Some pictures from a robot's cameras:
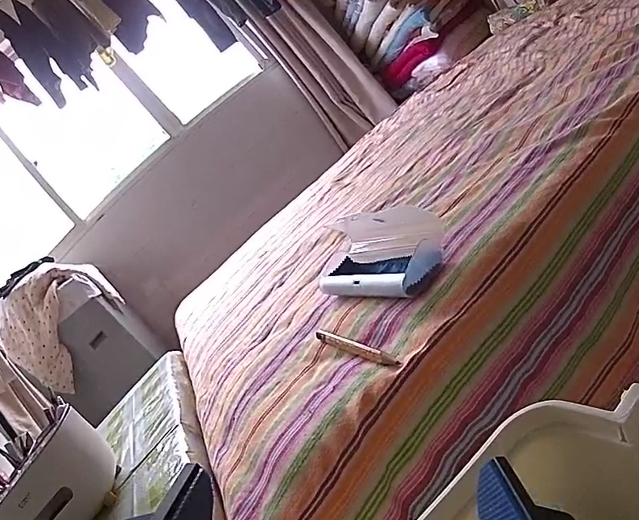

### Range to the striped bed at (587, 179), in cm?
37.9 cm.

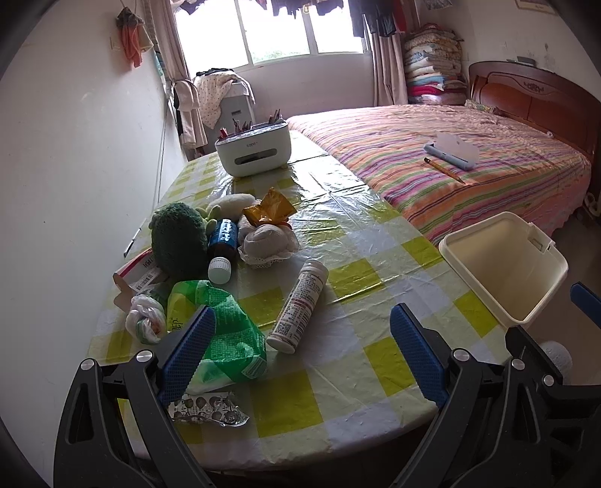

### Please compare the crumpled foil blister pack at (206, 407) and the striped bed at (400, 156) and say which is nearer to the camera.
The crumpled foil blister pack.

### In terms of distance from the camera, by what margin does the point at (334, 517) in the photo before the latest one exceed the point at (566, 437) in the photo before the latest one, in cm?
8.8 cm.

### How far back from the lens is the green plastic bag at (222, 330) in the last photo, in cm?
21.4 cm.

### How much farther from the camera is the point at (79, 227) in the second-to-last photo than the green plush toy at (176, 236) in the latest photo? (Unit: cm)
228.9 cm.

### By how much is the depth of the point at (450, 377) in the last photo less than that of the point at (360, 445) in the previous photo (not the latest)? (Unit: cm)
24.1 cm.

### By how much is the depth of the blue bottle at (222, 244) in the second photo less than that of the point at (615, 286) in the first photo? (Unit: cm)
4.7 cm.

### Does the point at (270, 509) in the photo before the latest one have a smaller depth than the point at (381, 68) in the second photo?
Yes.

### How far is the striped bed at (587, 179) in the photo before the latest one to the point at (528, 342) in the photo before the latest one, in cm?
16.2 cm.

